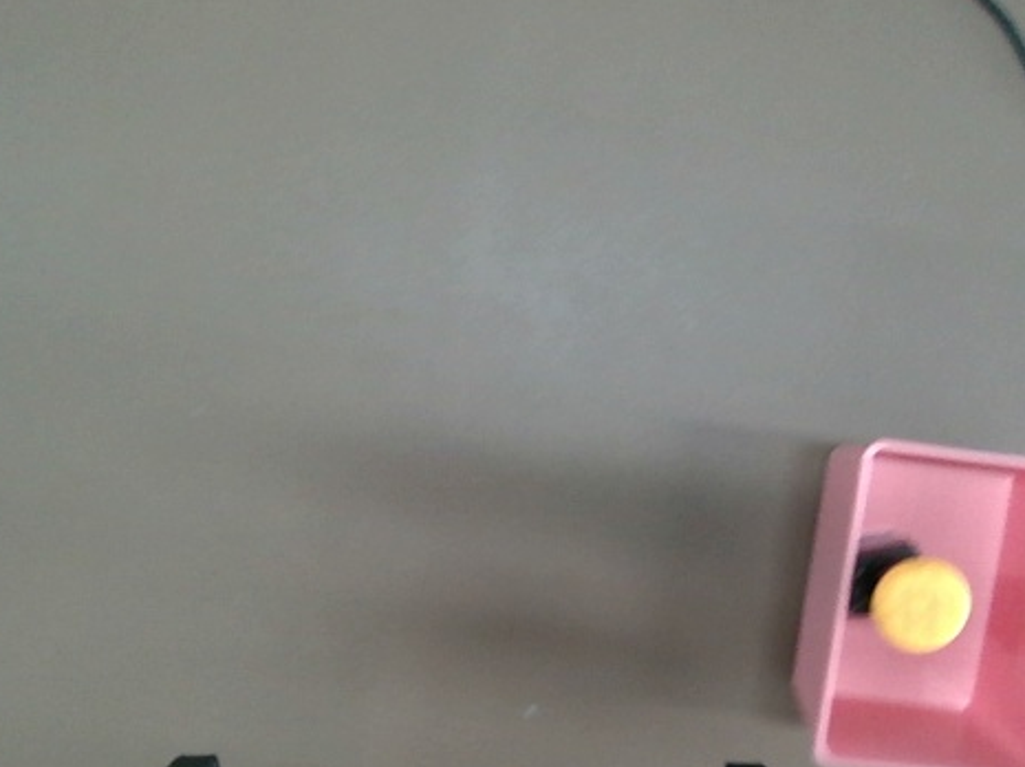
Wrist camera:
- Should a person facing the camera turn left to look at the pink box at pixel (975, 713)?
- yes
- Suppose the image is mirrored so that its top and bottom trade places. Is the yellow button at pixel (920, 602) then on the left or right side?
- right
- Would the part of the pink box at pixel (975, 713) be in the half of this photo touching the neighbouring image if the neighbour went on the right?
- yes
